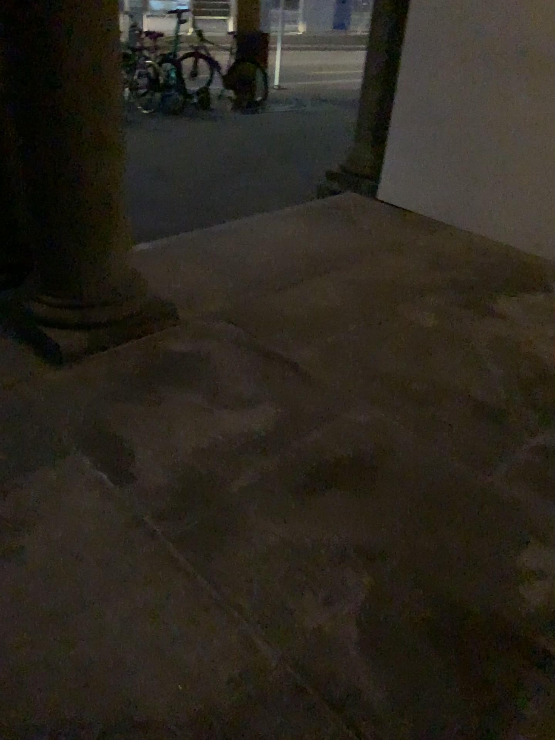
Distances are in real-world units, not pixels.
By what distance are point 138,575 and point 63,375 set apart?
1045 mm

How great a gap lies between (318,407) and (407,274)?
1471 mm

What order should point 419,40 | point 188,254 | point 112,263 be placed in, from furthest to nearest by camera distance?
point 419,40 > point 188,254 > point 112,263

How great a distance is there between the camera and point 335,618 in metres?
1.59

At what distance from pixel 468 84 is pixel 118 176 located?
2.54 m

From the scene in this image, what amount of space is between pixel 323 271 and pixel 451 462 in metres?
1.62

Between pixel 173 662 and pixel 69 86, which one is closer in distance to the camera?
pixel 173 662

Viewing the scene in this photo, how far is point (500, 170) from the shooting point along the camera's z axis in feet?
12.8

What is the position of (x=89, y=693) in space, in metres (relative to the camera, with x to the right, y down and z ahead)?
(-0.42, 0.75, 1.39)

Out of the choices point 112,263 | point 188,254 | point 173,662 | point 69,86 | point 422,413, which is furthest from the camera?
point 188,254

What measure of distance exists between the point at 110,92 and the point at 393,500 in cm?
178

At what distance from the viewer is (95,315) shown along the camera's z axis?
2.59m

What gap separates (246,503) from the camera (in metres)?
1.93

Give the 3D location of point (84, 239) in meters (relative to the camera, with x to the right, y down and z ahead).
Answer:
(-0.77, -0.49, 2.45)

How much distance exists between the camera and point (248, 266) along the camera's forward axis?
3.50 meters

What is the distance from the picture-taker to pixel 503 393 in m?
2.57

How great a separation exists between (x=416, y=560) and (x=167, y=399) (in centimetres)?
110

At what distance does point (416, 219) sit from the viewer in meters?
4.37

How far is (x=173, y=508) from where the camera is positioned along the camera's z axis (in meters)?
1.89

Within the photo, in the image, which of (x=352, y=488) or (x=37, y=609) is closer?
(x=37, y=609)

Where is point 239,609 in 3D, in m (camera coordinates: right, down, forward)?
(-0.10, 0.65, 1.61)

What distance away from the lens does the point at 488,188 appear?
13.0 ft

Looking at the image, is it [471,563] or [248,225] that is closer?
[471,563]
